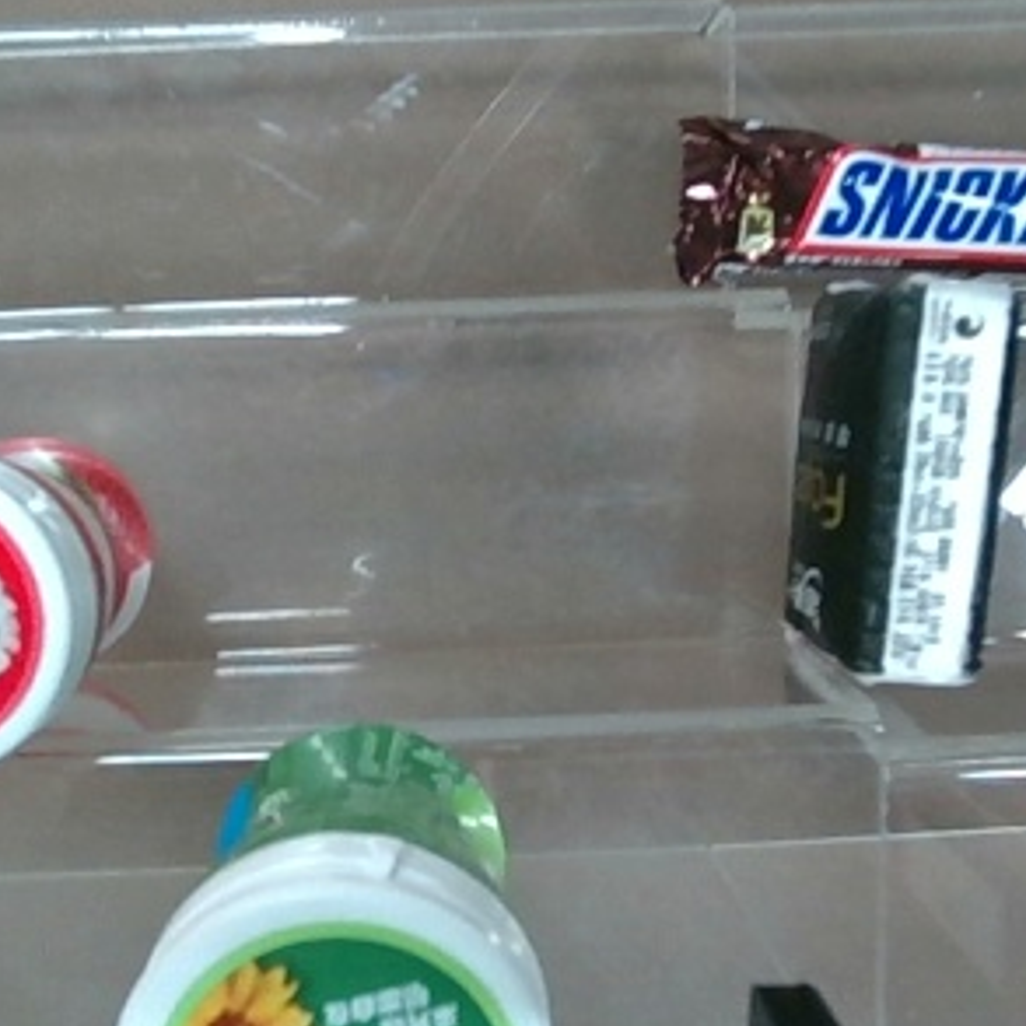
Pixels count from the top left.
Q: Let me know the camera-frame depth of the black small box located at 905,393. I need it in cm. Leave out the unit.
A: 24.8
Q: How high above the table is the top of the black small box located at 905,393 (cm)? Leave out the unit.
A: 14.5
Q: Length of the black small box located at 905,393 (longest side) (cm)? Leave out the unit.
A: 7.5
